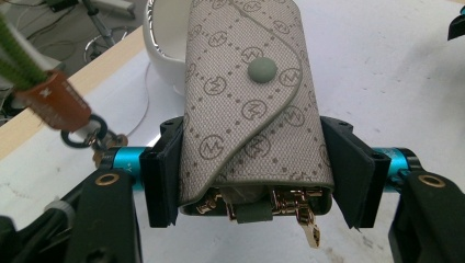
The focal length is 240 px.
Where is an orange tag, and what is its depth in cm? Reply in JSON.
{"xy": [52, 99], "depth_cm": 12.1}
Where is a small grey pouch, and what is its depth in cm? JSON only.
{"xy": [253, 147], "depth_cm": 7.2}
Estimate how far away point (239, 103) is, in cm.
7.4
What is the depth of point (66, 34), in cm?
144.0
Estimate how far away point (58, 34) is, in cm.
144.6
